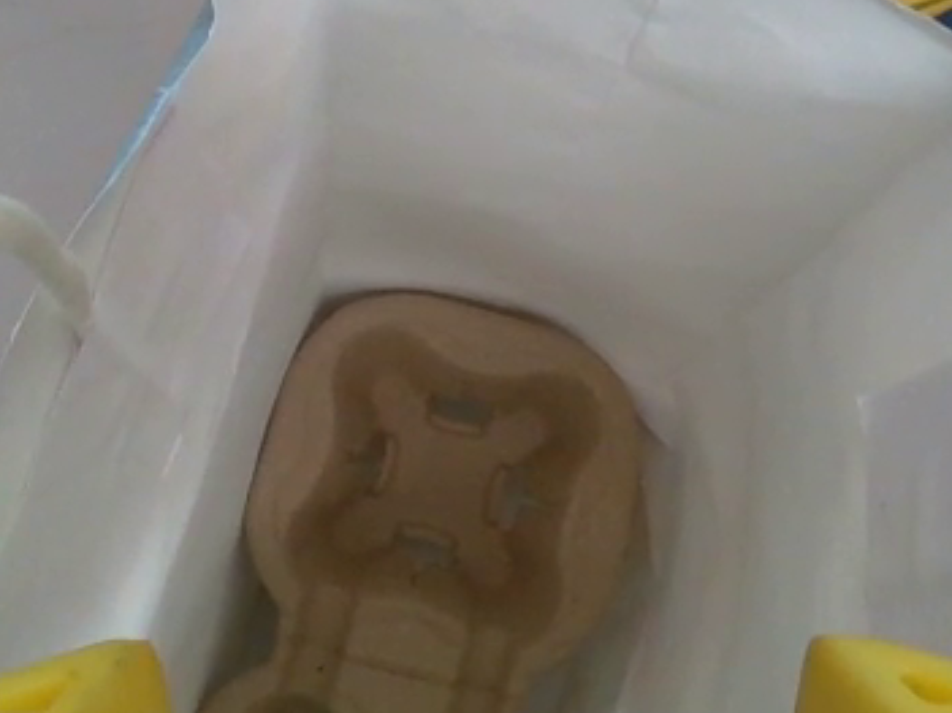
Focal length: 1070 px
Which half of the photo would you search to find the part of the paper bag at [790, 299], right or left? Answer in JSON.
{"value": "right"}
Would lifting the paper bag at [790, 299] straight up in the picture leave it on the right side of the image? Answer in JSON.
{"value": "yes"}
